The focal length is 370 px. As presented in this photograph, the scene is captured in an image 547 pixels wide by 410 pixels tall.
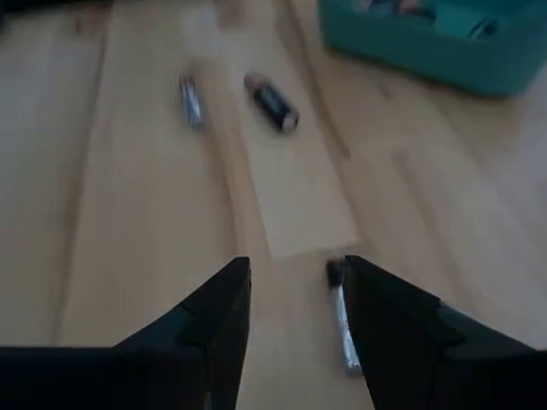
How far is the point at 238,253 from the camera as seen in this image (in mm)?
167

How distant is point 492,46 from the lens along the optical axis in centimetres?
19.2

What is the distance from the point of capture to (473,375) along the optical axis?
0.051m

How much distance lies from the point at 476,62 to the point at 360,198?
0.102 metres

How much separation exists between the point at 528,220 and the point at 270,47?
196 millimetres

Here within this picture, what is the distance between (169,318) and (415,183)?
15.2 cm

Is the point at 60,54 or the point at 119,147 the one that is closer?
the point at 119,147

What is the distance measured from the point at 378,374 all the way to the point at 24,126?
25.4 centimetres

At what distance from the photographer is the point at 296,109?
0.226m

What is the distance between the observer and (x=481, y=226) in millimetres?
169

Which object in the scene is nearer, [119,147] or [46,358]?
[46,358]

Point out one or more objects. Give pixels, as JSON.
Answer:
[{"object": "slim battery", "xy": [342, 319]}]

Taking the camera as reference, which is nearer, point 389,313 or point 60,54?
point 389,313

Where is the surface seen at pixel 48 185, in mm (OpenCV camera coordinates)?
(-125, -11, 199)

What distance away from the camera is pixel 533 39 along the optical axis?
18.5cm

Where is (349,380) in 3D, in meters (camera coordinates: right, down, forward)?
(0.027, 0.063, 0.133)

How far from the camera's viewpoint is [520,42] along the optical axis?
187 mm

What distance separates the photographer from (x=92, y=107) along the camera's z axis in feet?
0.785
